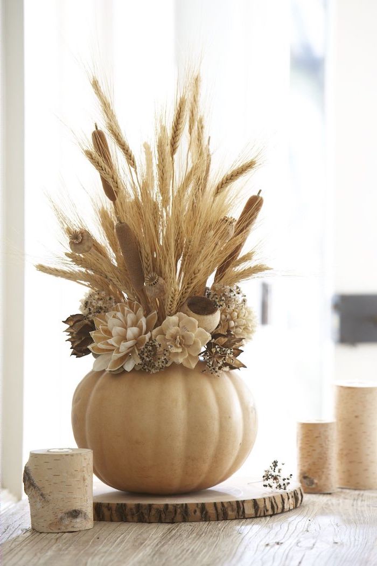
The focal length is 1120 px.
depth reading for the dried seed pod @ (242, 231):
147 cm
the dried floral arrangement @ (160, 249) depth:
142 cm
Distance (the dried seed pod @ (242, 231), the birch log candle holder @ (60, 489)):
41 cm
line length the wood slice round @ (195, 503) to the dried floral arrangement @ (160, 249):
32 cm
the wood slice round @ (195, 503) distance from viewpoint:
139 cm
